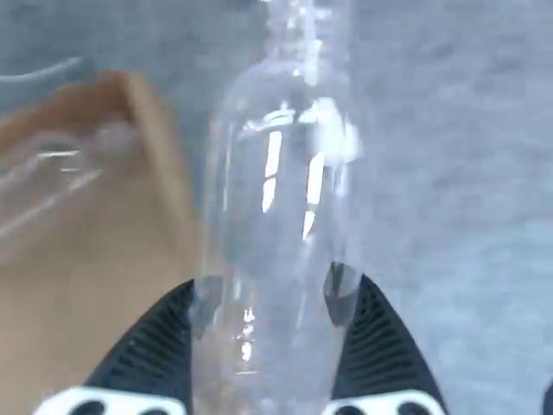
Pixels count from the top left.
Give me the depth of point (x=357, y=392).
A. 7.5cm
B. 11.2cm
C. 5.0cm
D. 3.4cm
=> A. 7.5cm
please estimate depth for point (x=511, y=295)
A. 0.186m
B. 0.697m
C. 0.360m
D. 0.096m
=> A. 0.186m
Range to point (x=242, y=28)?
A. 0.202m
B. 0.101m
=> A. 0.202m
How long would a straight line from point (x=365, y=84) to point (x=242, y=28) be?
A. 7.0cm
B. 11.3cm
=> A. 7.0cm
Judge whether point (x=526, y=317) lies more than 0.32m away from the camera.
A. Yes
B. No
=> B. No
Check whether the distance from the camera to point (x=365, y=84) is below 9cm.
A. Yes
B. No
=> B. No
